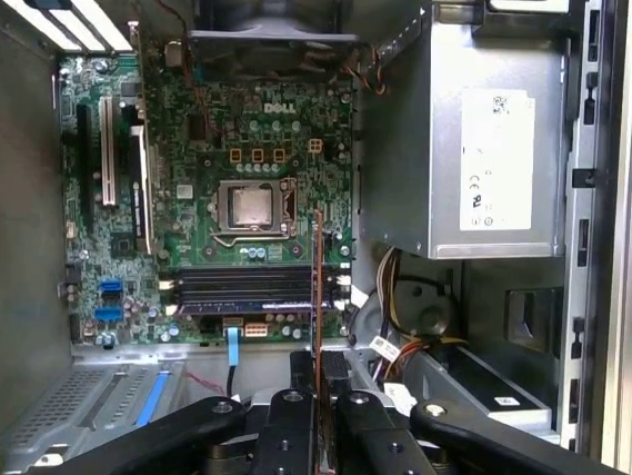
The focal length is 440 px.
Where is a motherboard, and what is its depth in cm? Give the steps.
Location: (197, 182)
Endpoints: (65, 196), (351, 193)
Apparent size = sqrt((351 - 65)^2 + (196 - 193)^2) = 286 px
Real size: about 24.3 cm
Depth = focal length * real size / apparent size = 440 * 24.3 / 286 = 37.4 cm
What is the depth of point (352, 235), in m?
0.397
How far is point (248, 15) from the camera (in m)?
0.230
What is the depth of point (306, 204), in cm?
38.2
